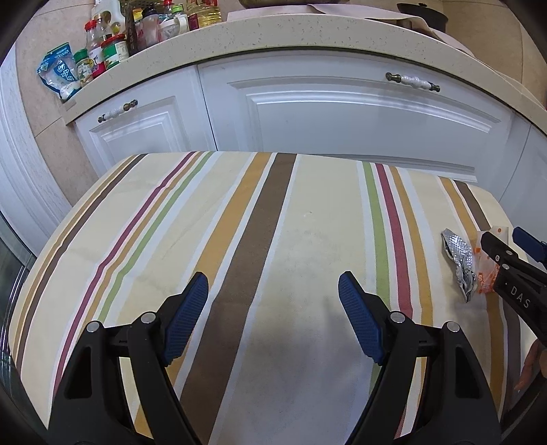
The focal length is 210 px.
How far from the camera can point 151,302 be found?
15.7 cm

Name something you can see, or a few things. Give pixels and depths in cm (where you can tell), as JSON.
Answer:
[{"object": "cloth", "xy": [204, 223], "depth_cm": 22.0}, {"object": "orange wrapper", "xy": [485, 274]}, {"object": "foil", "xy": [459, 263]}, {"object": "speckled countertop", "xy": [273, 41], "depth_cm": 23.9}]

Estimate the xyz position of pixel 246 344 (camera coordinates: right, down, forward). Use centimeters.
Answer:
(-2.0, 8.8, 13.2)

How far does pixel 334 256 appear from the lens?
0.178 metres

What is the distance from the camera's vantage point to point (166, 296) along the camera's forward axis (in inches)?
6.35

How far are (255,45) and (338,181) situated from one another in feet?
0.825

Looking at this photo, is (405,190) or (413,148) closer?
(405,190)

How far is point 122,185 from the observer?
0.305 m

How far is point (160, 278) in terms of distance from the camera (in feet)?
0.573

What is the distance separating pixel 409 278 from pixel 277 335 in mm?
120

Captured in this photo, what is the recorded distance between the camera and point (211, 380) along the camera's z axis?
0.369ft

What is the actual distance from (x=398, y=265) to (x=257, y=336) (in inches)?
5.21

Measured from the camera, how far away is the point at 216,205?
0.239 meters

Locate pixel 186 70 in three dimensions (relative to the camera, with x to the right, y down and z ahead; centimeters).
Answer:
(-15.6, -26.7, 28.1)

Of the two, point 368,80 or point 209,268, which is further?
point 368,80

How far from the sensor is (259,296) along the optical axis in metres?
0.159

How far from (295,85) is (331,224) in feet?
0.871

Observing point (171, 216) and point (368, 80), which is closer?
point (171, 216)
